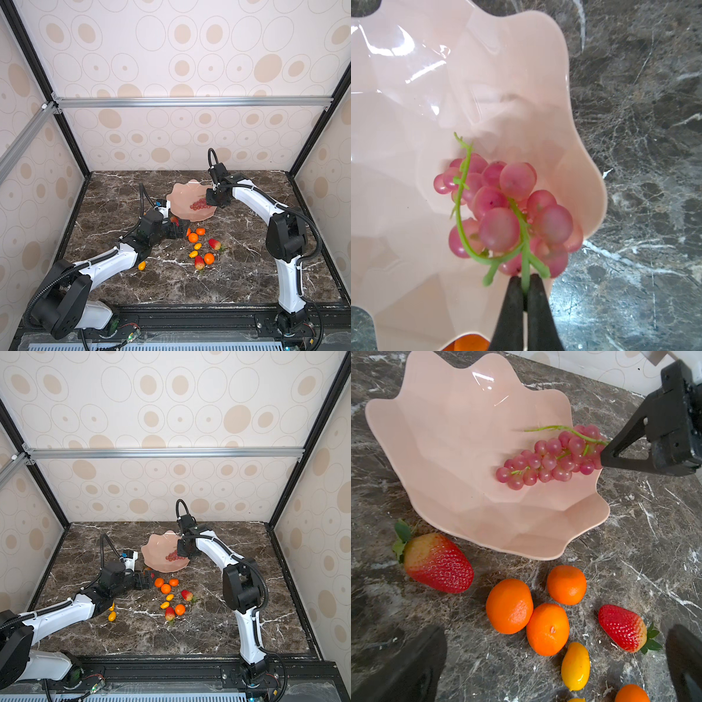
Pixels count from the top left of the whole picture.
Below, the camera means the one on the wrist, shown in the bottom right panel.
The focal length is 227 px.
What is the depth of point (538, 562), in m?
0.266
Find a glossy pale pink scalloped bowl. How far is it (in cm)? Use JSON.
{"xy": [443, 430], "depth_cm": 25.8}
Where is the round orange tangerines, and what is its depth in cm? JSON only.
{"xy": [509, 606], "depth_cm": 19.9}
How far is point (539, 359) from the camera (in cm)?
48.4
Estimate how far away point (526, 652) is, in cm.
21.8
